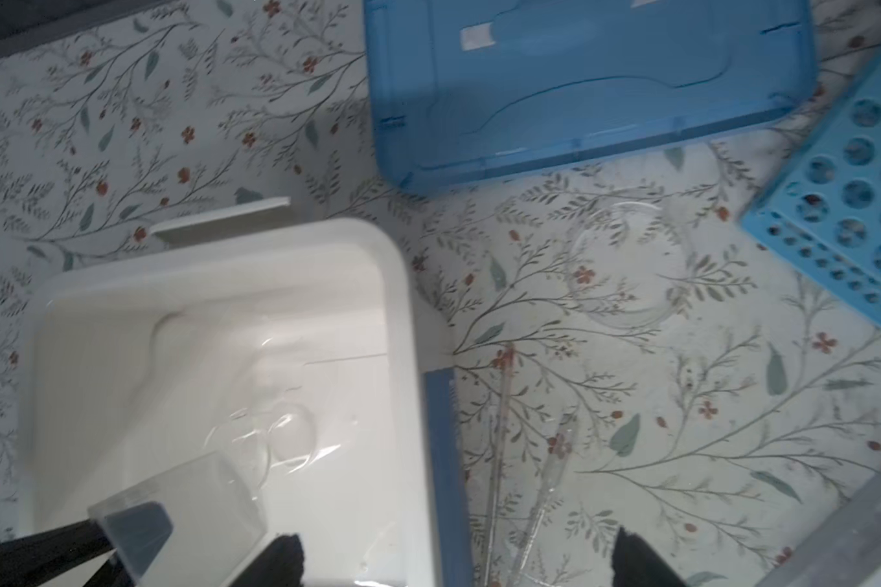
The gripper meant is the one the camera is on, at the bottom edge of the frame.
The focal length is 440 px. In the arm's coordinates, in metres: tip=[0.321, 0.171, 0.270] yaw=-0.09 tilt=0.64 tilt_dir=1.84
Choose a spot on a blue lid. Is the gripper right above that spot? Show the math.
Blue lid: at (555, 48)
Going straight down, the gripper lands at: (535, 419)
Gap right in the image ≈ 0.025 m
Gap up in the image ≈ 0.281 m
Image right, in the arm's axes = (cos(yaw), sin(yaw)) = (cos(-0.09), sin(-0.09)) = (0.996, -0.090)
Image up, in the arm's axes = (-sin(yaw), cos(yaw)) = (0.090, 0.996)
Move = gap right * image right + gap up * image up = 0.025 * (0.996, -0.090) + 0.281 * (0.090, 0.996) = (0.050, 0.278) m
New position = tip + move = (0.321, 0.171) + (0.050, 0.278) = (0.371, 0.449) m
Length of the move = sqrt(0.050^2 + 0.278^2) = 0.282 m
Lined up (within 0.02 m)? 0.282 >= 0.02, so no
